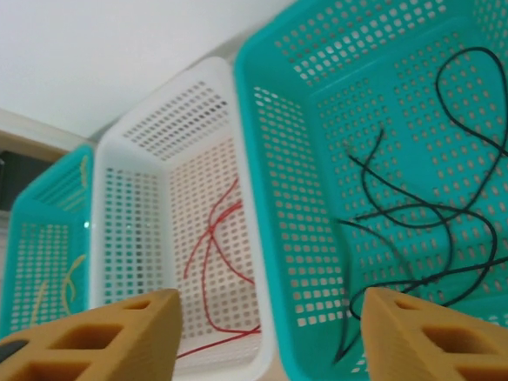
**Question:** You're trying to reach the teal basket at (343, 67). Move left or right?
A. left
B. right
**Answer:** B.

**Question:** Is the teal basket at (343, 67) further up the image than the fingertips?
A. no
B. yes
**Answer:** B.

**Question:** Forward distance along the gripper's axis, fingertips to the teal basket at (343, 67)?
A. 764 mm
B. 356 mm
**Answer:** B.

